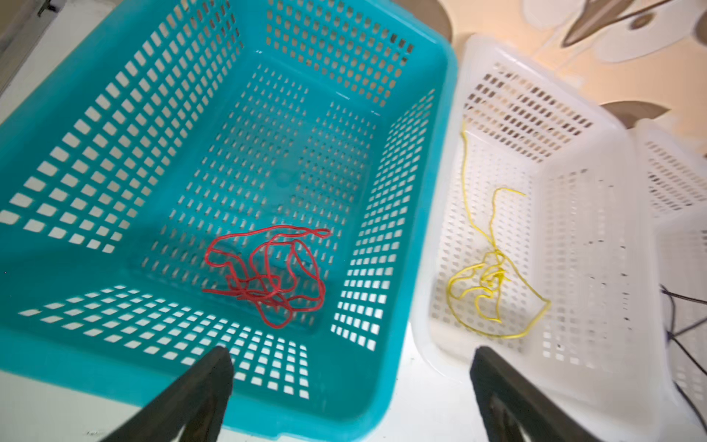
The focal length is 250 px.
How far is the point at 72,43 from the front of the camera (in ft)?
0.85

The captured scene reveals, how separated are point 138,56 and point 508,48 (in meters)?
0.37

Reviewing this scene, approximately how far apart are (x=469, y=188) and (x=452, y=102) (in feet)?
0.47

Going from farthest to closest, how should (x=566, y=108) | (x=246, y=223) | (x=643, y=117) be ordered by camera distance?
(x=643, y=117), (x=566, y=108), (x=246, y=223)

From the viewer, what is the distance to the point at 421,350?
0.562 ft

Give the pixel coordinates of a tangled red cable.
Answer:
[268, 283]

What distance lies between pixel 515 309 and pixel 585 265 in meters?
0.10

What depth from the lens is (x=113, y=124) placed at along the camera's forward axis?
0.18 meters

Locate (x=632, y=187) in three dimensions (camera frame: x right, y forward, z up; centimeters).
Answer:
(33.6, 29.6, 3.7)

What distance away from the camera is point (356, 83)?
0.31 meters

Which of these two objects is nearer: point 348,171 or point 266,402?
point 266,402

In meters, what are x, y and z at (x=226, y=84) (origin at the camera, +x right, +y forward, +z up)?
(-0.143, 0.278, 0.143)

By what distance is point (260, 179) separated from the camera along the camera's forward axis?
271 millimetres

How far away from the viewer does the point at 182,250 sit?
0.23 meters

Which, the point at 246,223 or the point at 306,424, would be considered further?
the point at 246,223

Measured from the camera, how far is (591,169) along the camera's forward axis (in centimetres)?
33.8

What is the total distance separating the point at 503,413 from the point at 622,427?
0.784 feet

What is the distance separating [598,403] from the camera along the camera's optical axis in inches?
9.33
